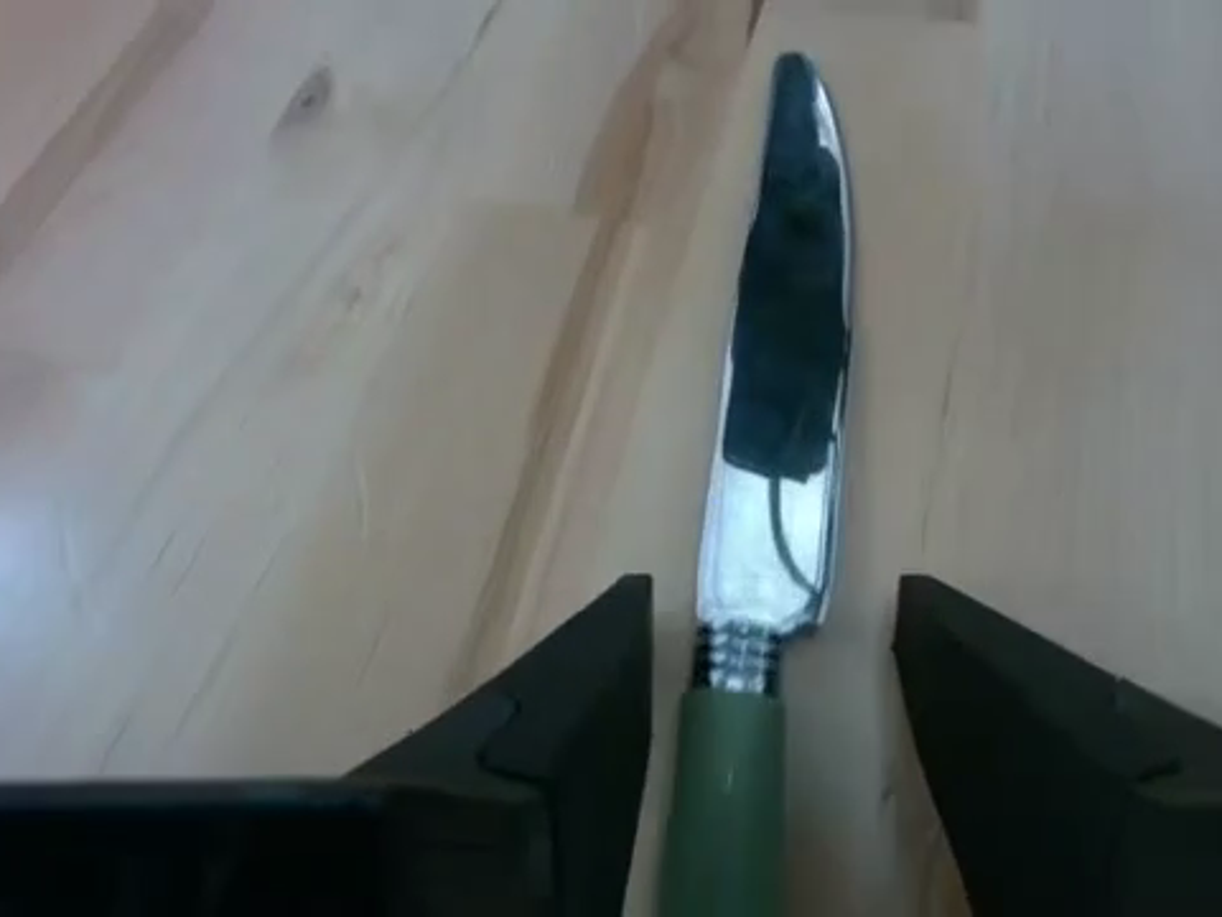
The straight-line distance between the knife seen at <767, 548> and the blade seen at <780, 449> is 12 millimeters.
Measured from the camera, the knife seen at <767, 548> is 94 millimeters away.
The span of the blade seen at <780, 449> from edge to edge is 15 millimeters.
